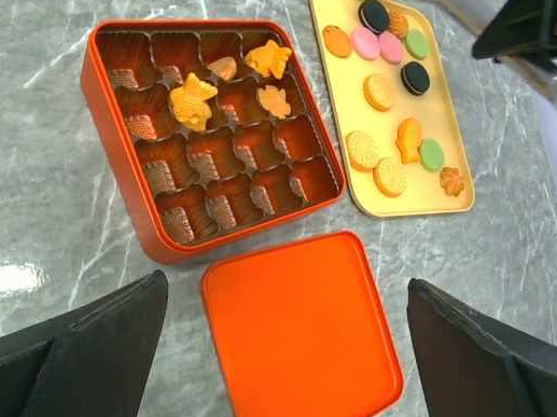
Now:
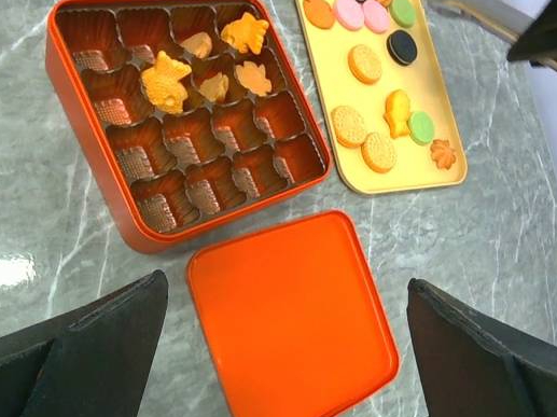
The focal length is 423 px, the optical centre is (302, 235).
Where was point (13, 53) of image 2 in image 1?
[51, 69]
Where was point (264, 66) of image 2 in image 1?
[284, 90]
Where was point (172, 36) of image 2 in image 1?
[201, 58]
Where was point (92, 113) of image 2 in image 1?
[122, 126]
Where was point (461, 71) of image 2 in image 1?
[471, 103]
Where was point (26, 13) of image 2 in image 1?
[66, 33]
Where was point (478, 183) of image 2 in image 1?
[485, 211]
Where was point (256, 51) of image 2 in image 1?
[278, 76]
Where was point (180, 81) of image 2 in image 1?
[206, 101]
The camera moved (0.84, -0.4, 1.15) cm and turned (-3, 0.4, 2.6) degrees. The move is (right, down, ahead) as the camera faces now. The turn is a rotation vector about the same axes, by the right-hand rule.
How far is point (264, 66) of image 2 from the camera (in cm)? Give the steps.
In image 1: (284, 90)
Lens distortion: small
Without the rotation = (284, 90) rotated by (3, -0.4, -2.6) degrees = (273, 66)
Parallax in x = 273 - 264 = 9 px, too small to triangulate
Depth by eye ~ 39.4 cm
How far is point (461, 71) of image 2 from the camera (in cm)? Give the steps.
In image 1: (471, 103)
Lens distortion: small
Without the rotation = (471, 103) rotated by (3, -0.4, -2.6) degrees = (464, 71)
Parallax in x = 464 - 461 = 3 px, too small to triangulate
Depth by eye ~ 63.9 cm
